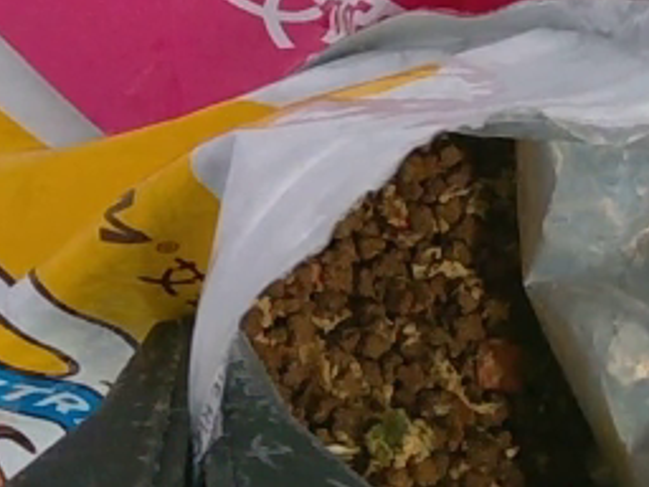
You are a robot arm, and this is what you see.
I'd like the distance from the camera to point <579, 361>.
0.263 m

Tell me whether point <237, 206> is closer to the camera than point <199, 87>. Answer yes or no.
yes

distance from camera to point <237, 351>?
0.129 m

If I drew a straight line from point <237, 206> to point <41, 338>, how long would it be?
0.053 m

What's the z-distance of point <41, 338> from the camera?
0.162 m

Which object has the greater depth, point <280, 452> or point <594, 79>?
point <594, 79>

